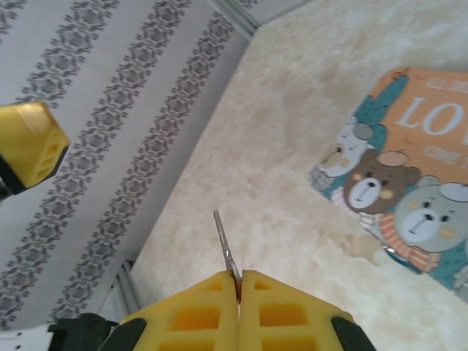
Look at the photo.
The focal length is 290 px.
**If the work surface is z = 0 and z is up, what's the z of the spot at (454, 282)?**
Its height is 7.3 cm.

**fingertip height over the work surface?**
I'd estimate 20.1 cm.

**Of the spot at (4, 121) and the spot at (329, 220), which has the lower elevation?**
The spot at (329, 220) is lower.

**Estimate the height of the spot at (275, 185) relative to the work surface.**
Its height is 0.0 cm.

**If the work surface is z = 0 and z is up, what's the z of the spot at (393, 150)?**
It's 7.3 cm up.

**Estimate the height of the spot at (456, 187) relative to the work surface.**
Its height is 7.3 cm.

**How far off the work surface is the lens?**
It's 26.4 cm up.

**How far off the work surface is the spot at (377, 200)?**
Its height is 7.3 cm.

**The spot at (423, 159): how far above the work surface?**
It's 7.3 cm up.

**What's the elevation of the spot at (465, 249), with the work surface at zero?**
Its height is 7.3 cm.

